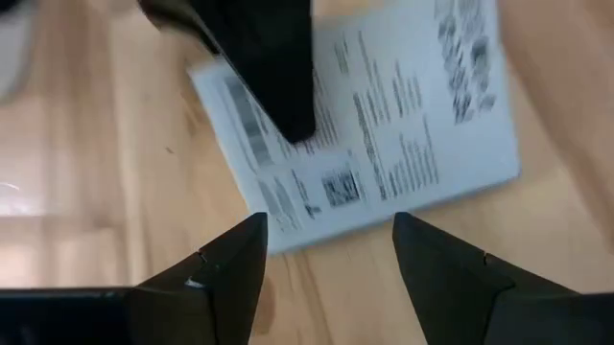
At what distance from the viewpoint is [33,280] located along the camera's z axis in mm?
173

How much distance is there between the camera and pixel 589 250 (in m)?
0.13

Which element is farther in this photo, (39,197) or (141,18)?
(141,18)

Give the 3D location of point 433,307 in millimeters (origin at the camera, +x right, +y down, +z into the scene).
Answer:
(32, 34, 80)

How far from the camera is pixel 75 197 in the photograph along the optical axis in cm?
18.3

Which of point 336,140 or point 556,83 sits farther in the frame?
point 556,83

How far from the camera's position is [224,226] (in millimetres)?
162

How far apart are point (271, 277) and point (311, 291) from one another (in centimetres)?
2.0

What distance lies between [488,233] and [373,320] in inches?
2.54

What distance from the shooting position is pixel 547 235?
134 millimetres

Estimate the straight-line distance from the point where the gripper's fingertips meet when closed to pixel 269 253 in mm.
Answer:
53

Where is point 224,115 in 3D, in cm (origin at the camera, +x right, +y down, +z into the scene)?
(-2.9, -2.0, 10.6)

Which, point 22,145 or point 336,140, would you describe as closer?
point 336,140

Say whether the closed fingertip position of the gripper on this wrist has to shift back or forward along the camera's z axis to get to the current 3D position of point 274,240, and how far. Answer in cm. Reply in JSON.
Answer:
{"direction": "forward", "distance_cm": 2.6}

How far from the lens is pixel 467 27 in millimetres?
101

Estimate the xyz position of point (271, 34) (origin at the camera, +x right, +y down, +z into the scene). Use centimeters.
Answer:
(-1.1, -4.0, 8.8)

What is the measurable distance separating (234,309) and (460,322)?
5.1 centimetres

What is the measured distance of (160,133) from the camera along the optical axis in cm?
18.4

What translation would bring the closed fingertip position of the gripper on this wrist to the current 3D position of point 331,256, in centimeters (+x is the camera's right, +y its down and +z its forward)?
(0.0, 2.0, 3.9)

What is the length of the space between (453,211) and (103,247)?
0.18m

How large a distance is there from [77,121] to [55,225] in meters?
0.07

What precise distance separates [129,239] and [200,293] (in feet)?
0.45

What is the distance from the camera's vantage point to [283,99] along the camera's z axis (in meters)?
0.10

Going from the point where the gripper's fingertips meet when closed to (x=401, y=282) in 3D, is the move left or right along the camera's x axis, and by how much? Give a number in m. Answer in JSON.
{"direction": "right", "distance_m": 0.031}

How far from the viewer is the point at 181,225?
0.17 m

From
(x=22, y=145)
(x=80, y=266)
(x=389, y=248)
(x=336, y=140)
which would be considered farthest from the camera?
(x=22, y=145)

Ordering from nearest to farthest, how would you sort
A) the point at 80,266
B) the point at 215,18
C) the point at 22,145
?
the point at 215,18 → the point at 80,266 → the point at 22,145
